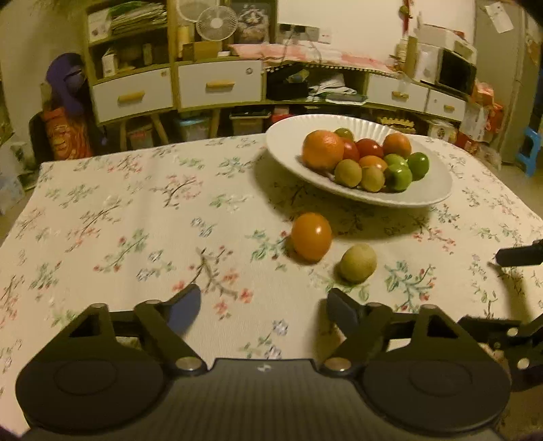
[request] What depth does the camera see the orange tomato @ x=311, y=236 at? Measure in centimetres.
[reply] I'd say 17 centimetres.
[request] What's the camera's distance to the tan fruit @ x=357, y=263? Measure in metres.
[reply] Around 0.16 metres.
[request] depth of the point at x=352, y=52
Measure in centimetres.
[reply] 104 centimetres.
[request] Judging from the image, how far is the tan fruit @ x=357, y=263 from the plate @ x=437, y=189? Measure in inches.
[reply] approx 5 inches
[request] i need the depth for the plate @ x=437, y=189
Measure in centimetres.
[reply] 20 centimetres.
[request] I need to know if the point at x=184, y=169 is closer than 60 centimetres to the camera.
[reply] yes
